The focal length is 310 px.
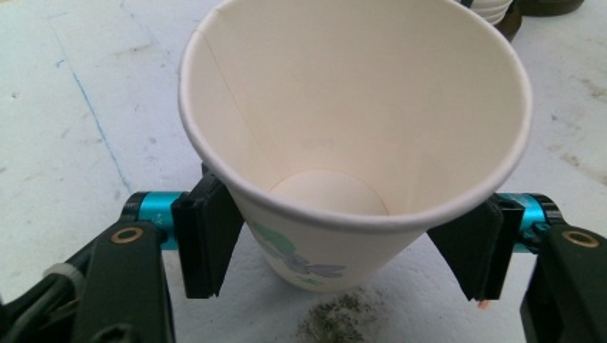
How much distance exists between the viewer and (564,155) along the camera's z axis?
15.5cm

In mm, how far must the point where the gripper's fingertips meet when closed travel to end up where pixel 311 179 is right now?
16

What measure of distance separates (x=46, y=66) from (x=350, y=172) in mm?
207

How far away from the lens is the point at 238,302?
11.1 cm

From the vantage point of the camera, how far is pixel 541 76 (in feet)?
0.64

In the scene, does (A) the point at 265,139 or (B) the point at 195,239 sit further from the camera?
(A) the point at 265,139

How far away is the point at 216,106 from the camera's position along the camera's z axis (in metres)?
0.07

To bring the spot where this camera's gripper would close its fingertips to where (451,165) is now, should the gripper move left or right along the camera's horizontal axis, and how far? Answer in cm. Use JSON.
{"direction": "right", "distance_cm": 2.5}

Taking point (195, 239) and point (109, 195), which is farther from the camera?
point (109, 195)

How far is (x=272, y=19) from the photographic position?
0.08 meters

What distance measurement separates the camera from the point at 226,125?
7.5cm

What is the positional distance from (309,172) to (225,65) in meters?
0.07

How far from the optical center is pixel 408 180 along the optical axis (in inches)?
3.66

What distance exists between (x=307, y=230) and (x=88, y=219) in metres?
0.12

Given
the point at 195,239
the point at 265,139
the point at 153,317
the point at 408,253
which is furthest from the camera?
the point at 408,253

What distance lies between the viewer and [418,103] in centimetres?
8.3

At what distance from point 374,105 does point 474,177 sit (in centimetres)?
4.1

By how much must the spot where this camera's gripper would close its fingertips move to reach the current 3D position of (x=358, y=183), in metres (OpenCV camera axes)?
(0.012, -0.003, 0.010)

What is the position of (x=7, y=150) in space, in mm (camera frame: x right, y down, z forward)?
(-147, -10, 153)

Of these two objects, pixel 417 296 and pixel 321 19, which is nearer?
pixel 321 19

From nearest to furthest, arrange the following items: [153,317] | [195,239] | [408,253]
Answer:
[153,317] < [195,239] < [408,253]

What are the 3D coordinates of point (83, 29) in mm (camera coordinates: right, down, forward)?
(-160, -104, 224)

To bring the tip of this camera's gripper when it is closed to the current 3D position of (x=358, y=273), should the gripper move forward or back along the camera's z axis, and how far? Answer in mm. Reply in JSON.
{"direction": "back", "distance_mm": 31}

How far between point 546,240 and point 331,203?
0.07 m

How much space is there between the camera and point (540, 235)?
0.07 m

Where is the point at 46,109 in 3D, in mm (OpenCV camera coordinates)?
(-143, -35, 172)

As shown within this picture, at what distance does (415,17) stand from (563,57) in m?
0.20
